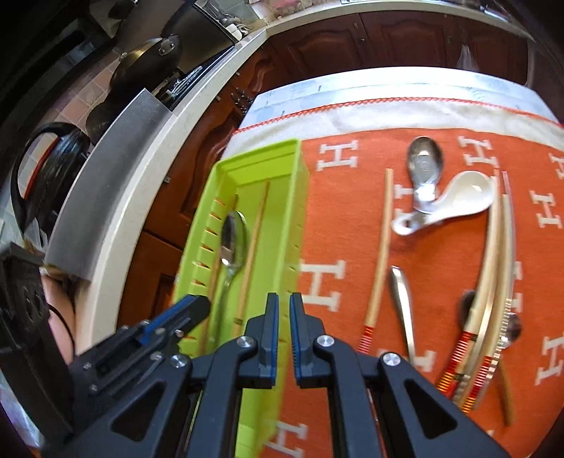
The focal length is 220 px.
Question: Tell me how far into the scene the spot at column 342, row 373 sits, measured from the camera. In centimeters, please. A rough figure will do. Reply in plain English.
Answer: Measured from the camera, the spot at column 342, row 373 is 6 centimeters away.

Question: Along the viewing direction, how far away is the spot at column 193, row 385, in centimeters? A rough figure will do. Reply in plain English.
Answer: The spot at column 193, row 385 has a depth from the camera of 6 centimeters.

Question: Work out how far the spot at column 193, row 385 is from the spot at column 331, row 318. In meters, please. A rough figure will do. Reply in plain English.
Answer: distance from the spot at column 193, row 385 to the spot at column 331, row 318 is roughly 0.13 meters

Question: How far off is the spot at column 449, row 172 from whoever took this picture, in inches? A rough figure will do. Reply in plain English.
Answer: The range from the camera to the spot at column 449, row 172 is 6 inches.

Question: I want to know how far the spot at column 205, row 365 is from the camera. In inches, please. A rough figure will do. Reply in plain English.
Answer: The spot at column 205, row 365 lies at roughly 3 inches from the camera.

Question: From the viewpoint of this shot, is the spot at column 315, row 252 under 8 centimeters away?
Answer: no

